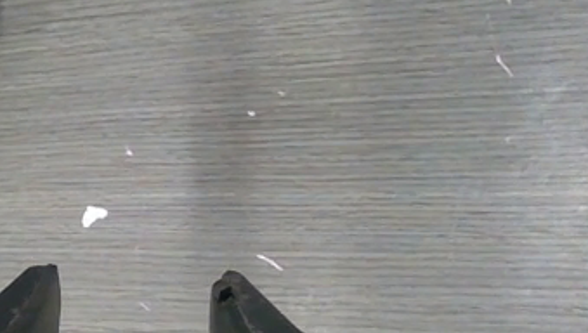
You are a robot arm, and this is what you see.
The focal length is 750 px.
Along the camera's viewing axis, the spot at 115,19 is 25 centimeters out.
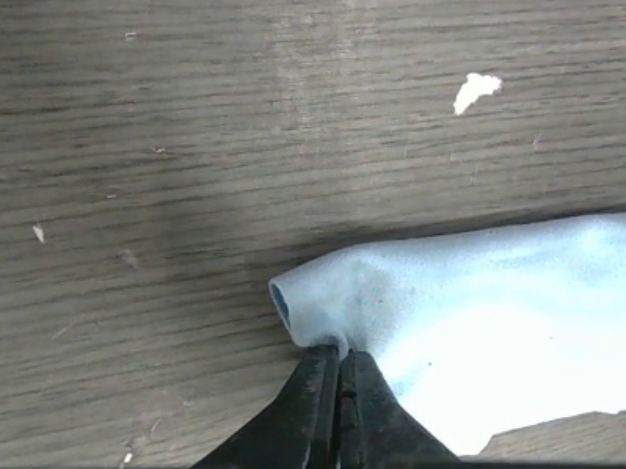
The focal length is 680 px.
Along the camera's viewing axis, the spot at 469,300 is 15 centimeters out.
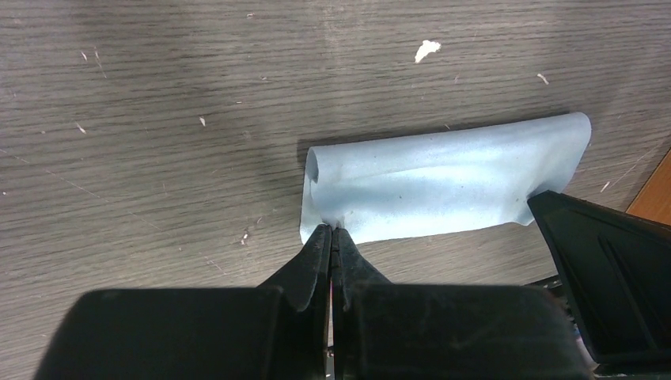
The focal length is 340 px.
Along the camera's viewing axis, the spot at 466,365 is 3 centimeters out.
